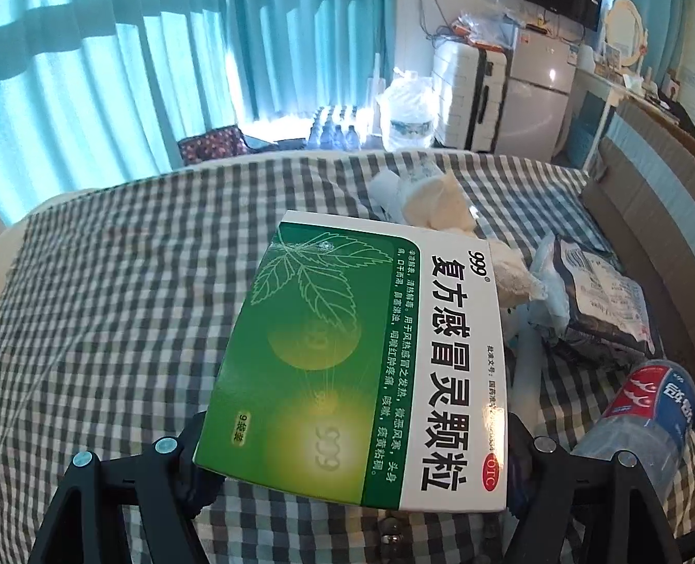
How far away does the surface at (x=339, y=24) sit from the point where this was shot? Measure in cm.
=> 135.2 cm
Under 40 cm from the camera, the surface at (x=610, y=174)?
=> Yes
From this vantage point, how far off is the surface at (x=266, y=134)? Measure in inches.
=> 67.1 in
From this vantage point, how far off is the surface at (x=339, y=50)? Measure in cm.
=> 147.7 cm
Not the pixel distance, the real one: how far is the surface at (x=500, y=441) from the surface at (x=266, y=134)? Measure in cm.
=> 194.9 cm
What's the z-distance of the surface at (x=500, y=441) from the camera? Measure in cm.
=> 6.6 cm
